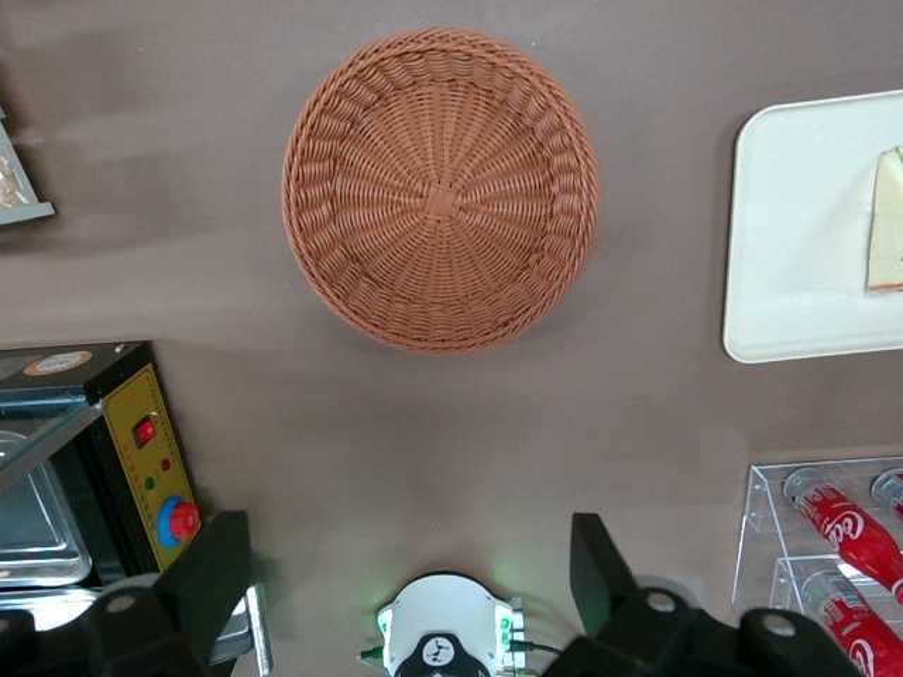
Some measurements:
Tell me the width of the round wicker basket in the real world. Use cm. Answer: 28.7
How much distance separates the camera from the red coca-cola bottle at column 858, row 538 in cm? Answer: 56.3
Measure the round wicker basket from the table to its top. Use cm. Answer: 6.0
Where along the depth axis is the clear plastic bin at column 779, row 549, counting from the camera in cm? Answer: 71.1
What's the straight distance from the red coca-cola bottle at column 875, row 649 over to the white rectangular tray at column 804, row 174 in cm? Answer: 46.6
